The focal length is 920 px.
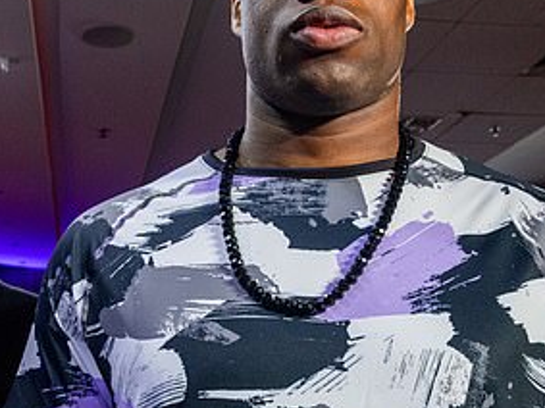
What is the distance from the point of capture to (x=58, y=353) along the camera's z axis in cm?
104

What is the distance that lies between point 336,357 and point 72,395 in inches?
11.9

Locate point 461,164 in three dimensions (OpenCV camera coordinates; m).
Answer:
(0.23, -0.05, 1.17)

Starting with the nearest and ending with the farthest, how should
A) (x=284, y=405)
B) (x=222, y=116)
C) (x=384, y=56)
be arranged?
(x=284, y=405), (x=384, y=56), (x=222, y=116)

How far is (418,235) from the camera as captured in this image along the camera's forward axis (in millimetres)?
1052

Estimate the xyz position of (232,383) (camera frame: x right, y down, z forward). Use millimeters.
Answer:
(-42, 185, 943)

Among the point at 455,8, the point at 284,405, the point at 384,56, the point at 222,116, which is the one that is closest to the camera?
the point at 284,405

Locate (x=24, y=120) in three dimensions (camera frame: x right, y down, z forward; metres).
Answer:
(-1.72, -0.58, 6.21)

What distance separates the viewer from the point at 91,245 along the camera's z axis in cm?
108

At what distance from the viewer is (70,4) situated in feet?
15.3

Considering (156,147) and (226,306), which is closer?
(226,306)

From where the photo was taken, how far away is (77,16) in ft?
15.7

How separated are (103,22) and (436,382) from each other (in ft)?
13.8

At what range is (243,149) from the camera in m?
1.18

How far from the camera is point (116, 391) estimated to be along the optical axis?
3.25ft

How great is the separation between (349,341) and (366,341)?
0.06 feet

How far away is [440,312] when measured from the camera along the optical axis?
983 millimetres

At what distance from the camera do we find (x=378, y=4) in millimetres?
1123

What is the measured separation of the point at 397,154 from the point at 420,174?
0.04m

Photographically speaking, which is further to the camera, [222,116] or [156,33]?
[222,116]

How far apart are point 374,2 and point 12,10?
12.3 feet

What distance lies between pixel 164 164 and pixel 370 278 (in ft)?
22.4
